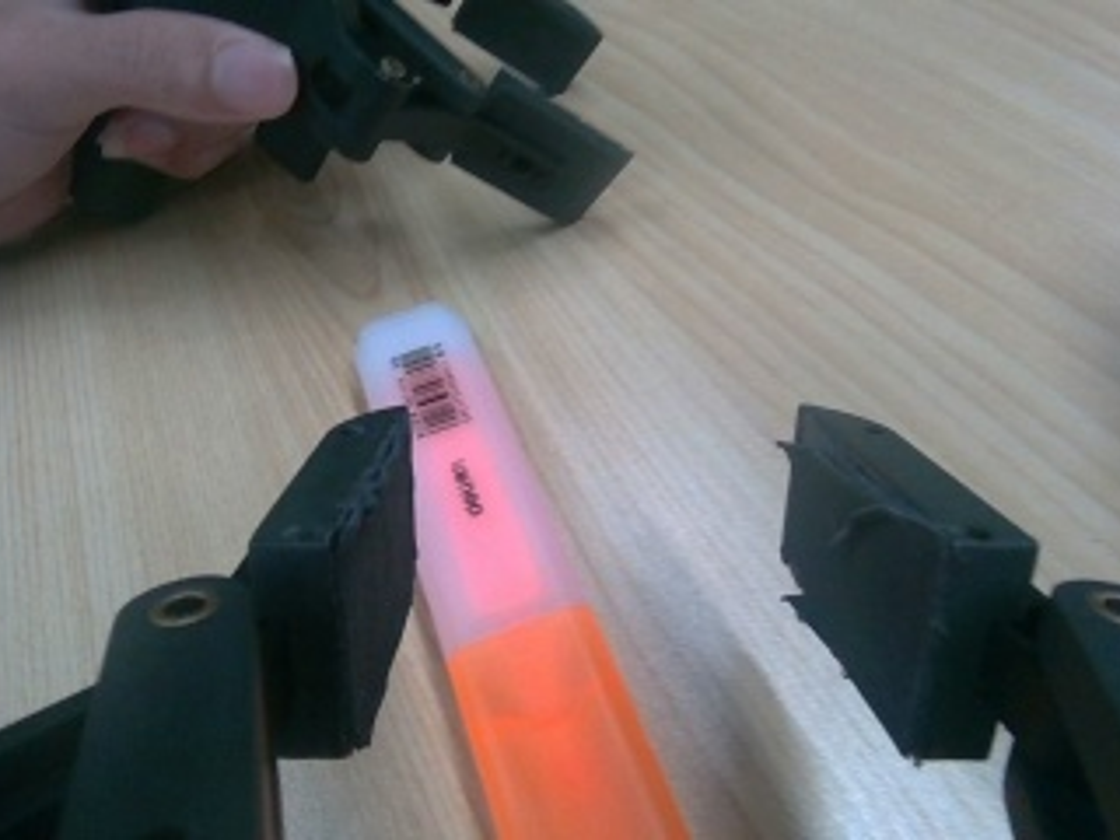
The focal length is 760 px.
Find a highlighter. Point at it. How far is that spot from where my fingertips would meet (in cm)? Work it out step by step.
Where the fingertips would meet: pixel (597, 463), depth ~ 11.2 cm
Highlighter: pixel (572, 778), depth ~ 10.5 cm
Forward = object depth - fingertip depth = 10.5 - 11.2 = -0.7 cm
Right of the fingertips ~ -0.4 cm
Down from the fingertips ~ 4.3 cm
Distance = sqrt(forward**2 + right**2 + down**2) = sqrt((-0.7)**2 + (-0.4)**2 + 4.3**2) = 4.4 cm
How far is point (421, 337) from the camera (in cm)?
16.0
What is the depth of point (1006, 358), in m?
0.157
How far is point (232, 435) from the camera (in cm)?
16.9
